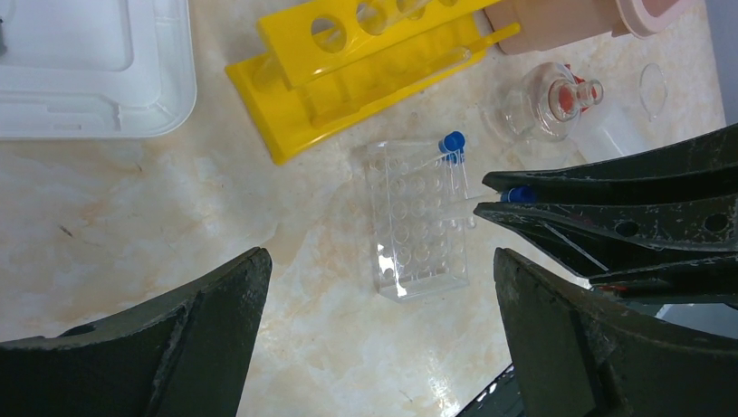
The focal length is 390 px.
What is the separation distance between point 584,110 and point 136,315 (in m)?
0.46

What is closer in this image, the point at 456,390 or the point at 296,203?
the point at 296,203

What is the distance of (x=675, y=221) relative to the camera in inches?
6.24

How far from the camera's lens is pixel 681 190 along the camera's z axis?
16.7 centimetres

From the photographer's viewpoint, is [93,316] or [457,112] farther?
[457,112]

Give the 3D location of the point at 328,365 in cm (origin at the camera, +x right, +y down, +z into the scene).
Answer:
(-3.4, 13.1, 32.6)

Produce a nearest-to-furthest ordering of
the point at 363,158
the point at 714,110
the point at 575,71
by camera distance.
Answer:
the point at 363,158 < the point at 575,71 < the point at 714,110

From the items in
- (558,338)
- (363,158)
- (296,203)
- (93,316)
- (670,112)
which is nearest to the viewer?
(558,338)

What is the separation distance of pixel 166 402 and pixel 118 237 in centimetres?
21.4

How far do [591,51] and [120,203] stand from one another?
1.742 ft

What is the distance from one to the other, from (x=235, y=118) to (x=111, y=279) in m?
0.14

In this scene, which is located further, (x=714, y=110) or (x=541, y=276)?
(x=714, y=110)

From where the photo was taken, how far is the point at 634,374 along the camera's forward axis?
65 mm

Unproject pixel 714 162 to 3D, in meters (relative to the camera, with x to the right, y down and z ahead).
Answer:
(0.142, -0.019, 0.155)

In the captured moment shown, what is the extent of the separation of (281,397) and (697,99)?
750 millimetres

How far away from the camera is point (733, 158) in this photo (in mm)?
149

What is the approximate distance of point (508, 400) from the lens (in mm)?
424

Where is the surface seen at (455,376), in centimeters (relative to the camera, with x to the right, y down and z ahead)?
(8.8, 17.0, 39.1)

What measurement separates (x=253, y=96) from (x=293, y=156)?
0.05m

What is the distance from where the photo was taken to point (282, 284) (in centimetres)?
30.6

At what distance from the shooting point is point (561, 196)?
20.6 cm

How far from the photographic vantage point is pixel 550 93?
0.36m

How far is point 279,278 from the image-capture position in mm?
305
